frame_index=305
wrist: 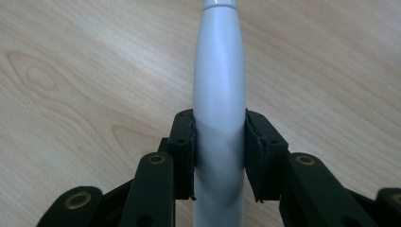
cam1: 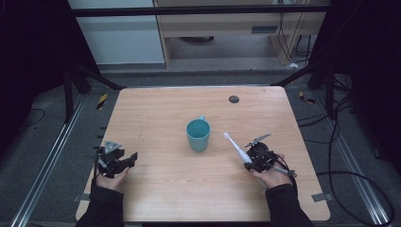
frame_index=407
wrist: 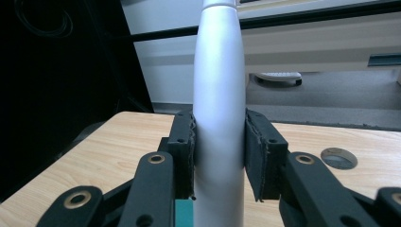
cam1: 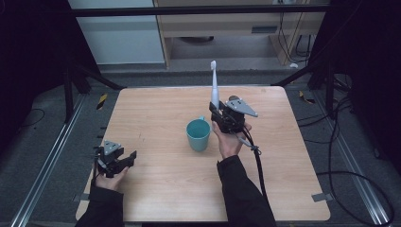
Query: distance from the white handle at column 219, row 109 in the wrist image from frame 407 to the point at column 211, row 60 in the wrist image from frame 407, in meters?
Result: 0.022 meters.
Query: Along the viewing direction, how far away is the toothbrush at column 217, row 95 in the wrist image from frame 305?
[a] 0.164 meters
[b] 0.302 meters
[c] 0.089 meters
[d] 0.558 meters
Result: c
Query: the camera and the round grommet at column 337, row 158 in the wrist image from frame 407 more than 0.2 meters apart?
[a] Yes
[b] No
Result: a
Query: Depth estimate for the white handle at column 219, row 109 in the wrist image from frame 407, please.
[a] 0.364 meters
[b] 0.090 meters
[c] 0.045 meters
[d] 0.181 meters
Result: b
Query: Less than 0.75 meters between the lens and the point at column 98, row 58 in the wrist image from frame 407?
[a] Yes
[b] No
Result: b
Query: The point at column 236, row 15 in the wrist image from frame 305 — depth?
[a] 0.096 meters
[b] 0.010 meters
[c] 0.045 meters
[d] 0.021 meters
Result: a
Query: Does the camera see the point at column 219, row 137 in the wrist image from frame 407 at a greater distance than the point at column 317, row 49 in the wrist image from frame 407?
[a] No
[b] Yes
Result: a
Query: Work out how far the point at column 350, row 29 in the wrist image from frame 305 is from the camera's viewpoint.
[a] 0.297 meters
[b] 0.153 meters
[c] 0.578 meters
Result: b
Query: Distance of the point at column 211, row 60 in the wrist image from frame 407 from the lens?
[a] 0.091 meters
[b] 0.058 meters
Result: a
